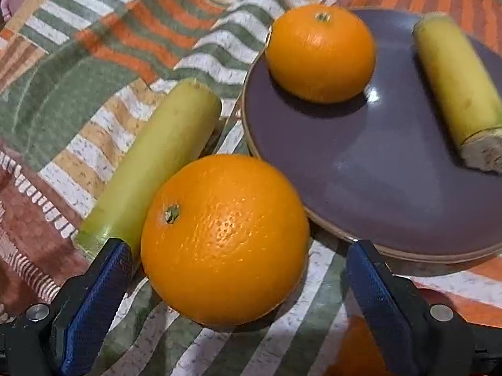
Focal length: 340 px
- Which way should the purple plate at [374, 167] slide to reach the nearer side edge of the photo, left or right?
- right
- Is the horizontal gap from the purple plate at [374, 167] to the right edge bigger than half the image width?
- no
